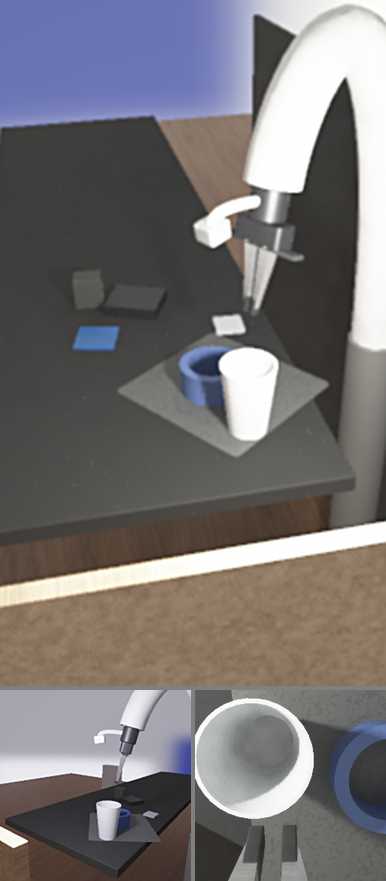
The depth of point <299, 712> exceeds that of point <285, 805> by 9.4 centimeters.
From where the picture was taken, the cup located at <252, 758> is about 31.0 centimeters away.
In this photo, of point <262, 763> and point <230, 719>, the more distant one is point <262, 763>.
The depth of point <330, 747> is 30.9 centimeters.
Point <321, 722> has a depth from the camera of 30.2 centimeters.
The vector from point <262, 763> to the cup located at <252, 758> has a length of 1.2 centimeters.
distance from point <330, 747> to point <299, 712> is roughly 4.9 centimeters
